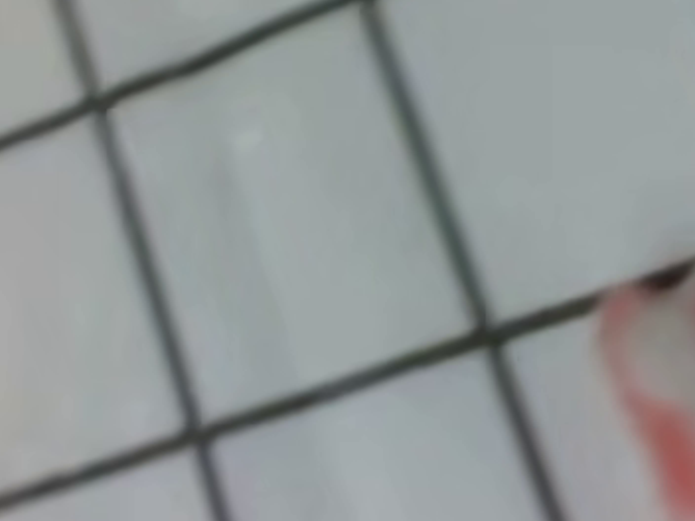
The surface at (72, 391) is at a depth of 6.4 inches.
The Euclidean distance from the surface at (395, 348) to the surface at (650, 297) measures 1.2 inches.
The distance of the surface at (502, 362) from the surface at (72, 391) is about 2.3 inches.
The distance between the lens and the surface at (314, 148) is 6.2 inches.
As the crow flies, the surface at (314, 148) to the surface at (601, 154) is 1.4 inches.
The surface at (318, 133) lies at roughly 6.2 inches from the camera.
